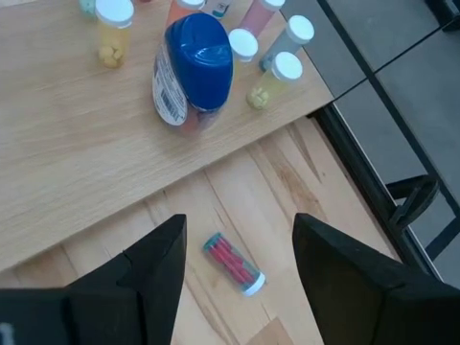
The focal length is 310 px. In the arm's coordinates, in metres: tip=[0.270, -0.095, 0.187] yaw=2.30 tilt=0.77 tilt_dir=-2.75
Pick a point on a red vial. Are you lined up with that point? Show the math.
Red vial: at (234, 261)
Spot straight below the gripper: (166, 261)
Gap right in the picture ≈ 0.070 m
Gap up in the picture ≈ 0.005 m
Picture right, in the arm's axes = (cos(yaw), sin(yaw)) = (cos(2.30), sin(2.30)) = (-0.666, 0.746)
Picture up, in the arm's axes = (-sin(yaw), cos(yaw)) = (-0.746, -0.666)
Move = gap right × picture right + gap up × picture up = 0.070 × (-0.666, 0.746) + 0.005 × (-0.746, -0.666) = (-0.050, 0.049) m
Target = tip + move = (0.270, -0.095) + (-0.050, 0.049) = (0.220, -0.046) m
Length of the move = √((-0.050)² + 0.049²) = 0.070 m
Lined up (within 0.02 m)? 0.070 ≥ 0.02, so no
